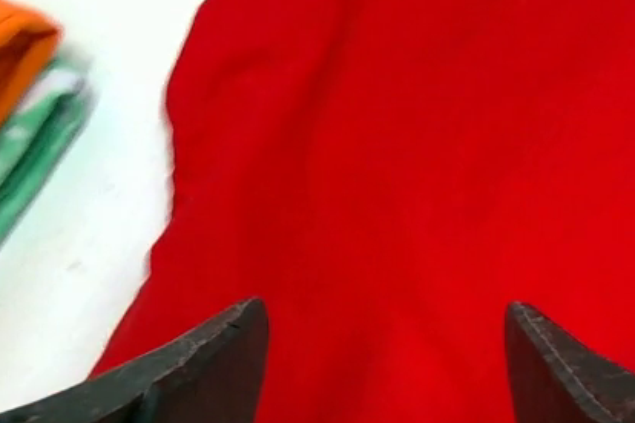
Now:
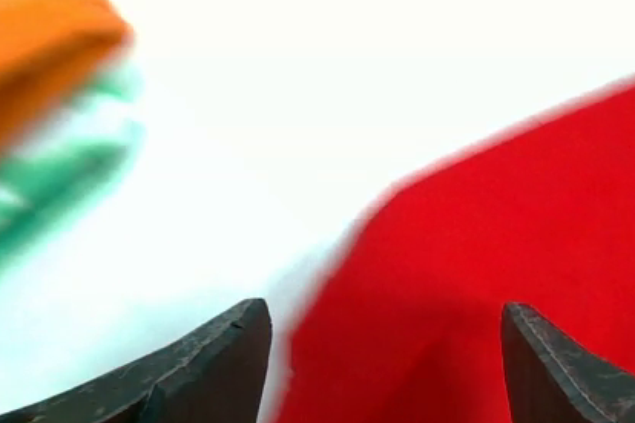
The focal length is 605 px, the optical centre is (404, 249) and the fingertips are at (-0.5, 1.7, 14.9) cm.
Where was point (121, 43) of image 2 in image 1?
[57, 34]
